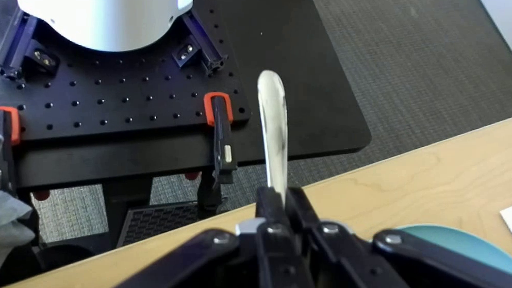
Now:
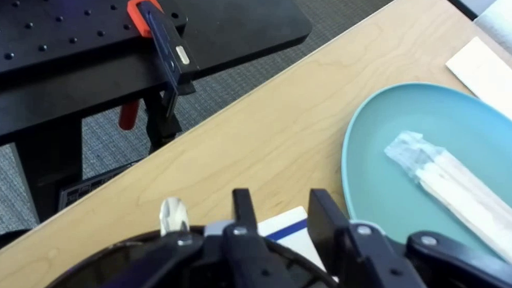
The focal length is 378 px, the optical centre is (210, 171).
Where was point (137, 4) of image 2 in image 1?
[212, 97]
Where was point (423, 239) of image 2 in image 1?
on the gripper
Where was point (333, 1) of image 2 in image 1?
[464, 79]
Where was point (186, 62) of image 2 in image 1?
[228, 160]
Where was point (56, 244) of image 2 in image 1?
[83, 280]
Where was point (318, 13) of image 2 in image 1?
[442, 88]
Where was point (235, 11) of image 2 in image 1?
[302, 111]
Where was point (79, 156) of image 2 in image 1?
[149, 188]
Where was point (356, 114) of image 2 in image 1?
hidden
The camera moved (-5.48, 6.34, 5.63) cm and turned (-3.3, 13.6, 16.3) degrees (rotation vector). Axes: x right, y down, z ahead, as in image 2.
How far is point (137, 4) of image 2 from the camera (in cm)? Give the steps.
Match in image 1: (212, 97)
Lens distortion: small
With the camera's turn undone = (212, 97) rotated by (3.3, -13.6, -16.3) degrees = (96, 87)
Shift in y = 87 - 4 = 83 px
Pixels from centre = 87 - 171 = -84 px
Depth = (focal length * move down - pixels from centre * move ahead) / shift = (378 * 6.34 - (-84) * 5.63) / 83 = (2396.52 - (-472.92)) / 83 = 2869.44 / 83 = 34.6 cm
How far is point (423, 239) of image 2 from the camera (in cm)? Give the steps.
Match in image 1: it moves with the camera, so can't triangulate
Estimated depth ≈ 11.9 cm
